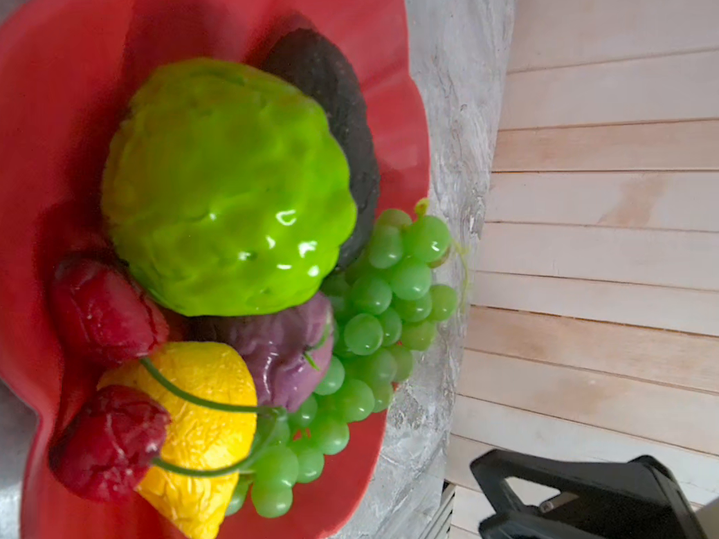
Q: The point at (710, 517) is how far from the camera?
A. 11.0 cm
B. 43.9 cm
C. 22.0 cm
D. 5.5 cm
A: C
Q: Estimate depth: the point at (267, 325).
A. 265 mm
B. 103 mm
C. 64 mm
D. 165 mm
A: D
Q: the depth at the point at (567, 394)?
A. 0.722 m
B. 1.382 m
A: A
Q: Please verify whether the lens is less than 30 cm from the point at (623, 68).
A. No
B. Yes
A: A
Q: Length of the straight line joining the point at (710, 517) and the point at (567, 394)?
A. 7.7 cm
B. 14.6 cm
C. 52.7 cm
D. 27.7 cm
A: C
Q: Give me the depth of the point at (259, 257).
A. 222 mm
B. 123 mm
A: B
